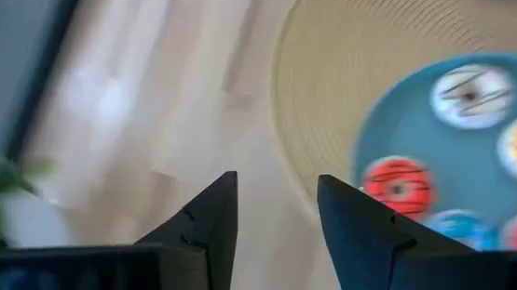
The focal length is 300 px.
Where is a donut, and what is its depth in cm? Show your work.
Pixel: (473, 93)
Edges: (473, 64), (473, 128)
Span in pixels = 128 - 64 = 64 px
Physical span ≈ 4.8 cm
Depth = focal length · physical span / span in pixels = 300 · 4.8 / 64 = 22.5 cm
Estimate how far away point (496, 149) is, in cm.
21.9
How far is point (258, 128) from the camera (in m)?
0.282
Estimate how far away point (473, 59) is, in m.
0.222
